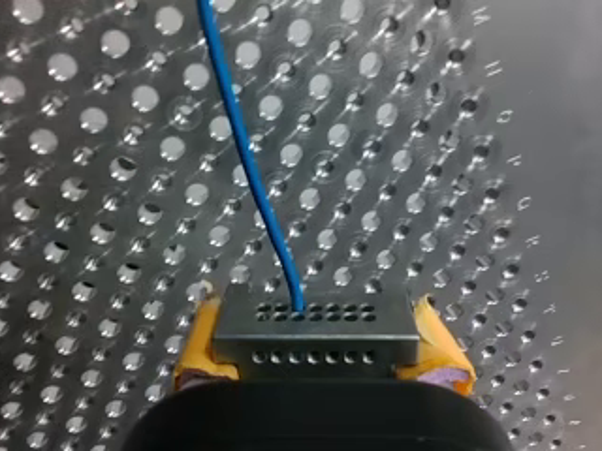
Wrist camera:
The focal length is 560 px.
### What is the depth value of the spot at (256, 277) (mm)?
239 mm or so.

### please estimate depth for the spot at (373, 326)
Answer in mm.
113 mm.

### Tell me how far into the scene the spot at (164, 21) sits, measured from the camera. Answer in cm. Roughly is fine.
That's 19 cm.

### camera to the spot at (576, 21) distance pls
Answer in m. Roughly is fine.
That's 0.21 m.

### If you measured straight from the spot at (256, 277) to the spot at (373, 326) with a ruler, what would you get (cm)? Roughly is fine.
Somewhere around 13 cm.

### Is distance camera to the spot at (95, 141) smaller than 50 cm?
Yes

